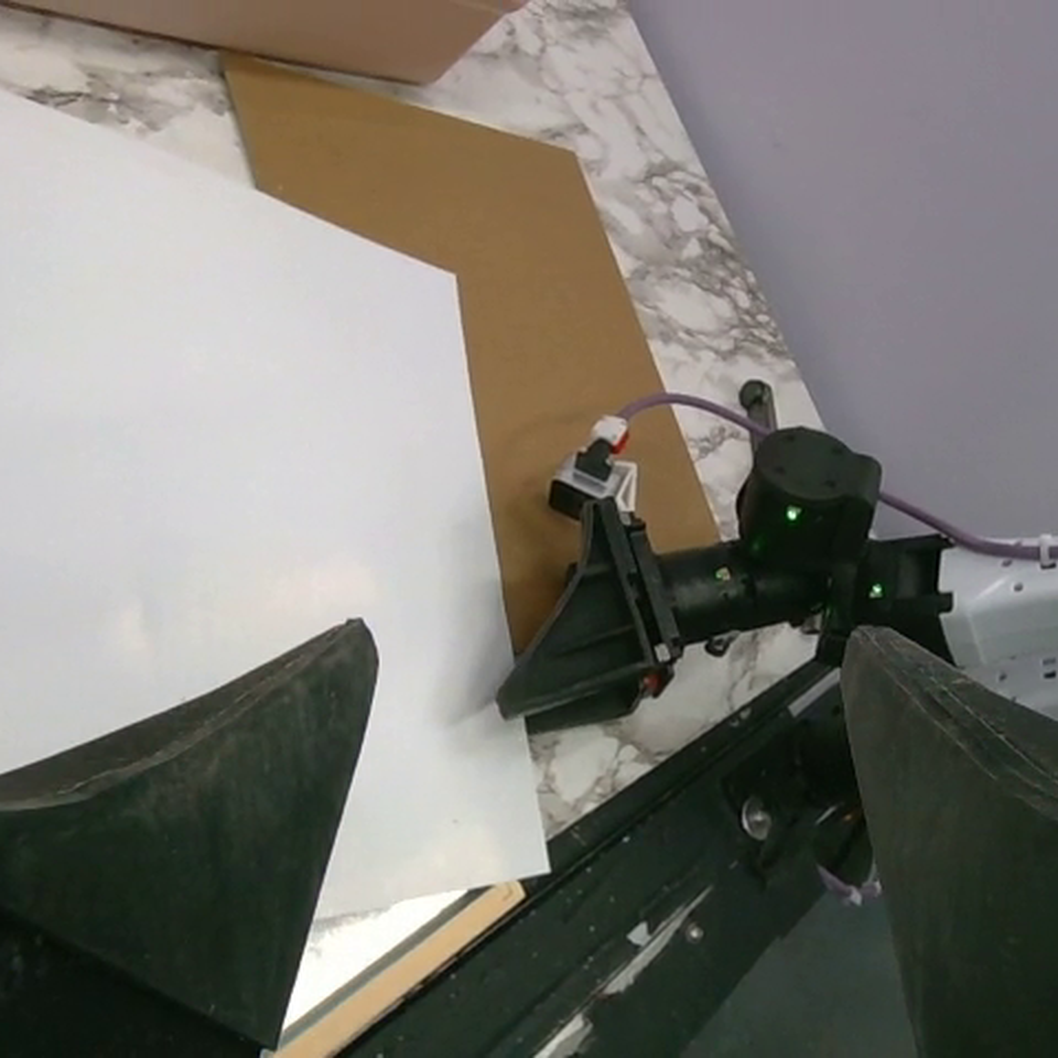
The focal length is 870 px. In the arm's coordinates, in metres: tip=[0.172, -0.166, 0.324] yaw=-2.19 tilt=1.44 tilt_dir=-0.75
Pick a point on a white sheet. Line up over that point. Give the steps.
White sheet: at (210, 457)
Going straight down, the gripper lands at: (123, 863)
Offset right in the image ≈ -0.012 m, after correcting for the viewing angle (in raw pixels, the point is right of the landing spot)
Offset up in the image ≈ 0.194 m
Image right, in the arm's axes = (cos(yaw), sin(yaw)) = (cos(-2.19), sin(-2.19)) = (-0.580, -0.814)
Image up, in the arm's axes = (-sin(yaw), cos(yaw)) = (0.814, -0.580)
Move = offset right * image right + offset up * image up = -0.012 * (-0.580, -0.814) + 0.194 * (0.814, -0.580) = (0.165, -0.103) m
Goal = tip + move = (0.172, -0.166) + (0.165, -0.103) = (0.337, -0.269) m
Length of the move = sqrt(0.165^2 + (-0.103)^2) = 0.195 m
Lined up already (within 0.02 m)? 0.195 >= 0.02, so no
